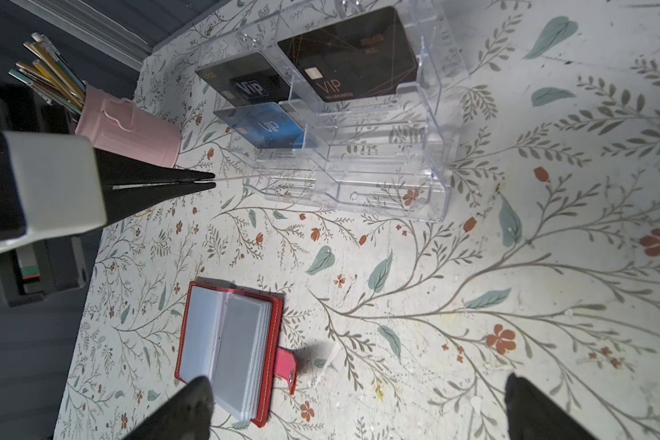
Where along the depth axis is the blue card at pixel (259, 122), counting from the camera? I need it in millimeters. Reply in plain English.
247 mm or so.
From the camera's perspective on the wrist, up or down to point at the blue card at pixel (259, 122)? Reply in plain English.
Up, toward the blue card at pixel (259, 122).
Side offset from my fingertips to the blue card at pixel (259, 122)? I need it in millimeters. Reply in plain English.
About 88 mm to the left, I think.
